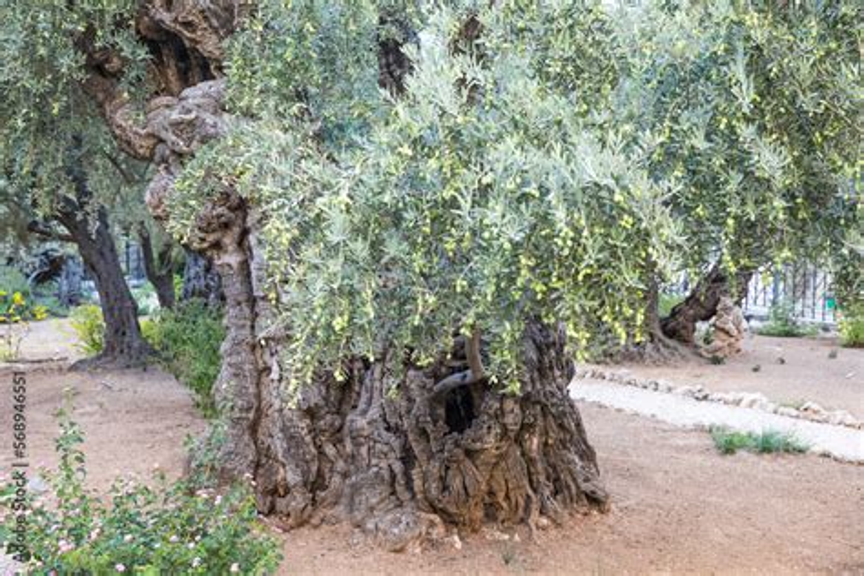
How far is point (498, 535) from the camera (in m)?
5.020
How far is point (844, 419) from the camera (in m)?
8.820
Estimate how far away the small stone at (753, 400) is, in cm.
974.6
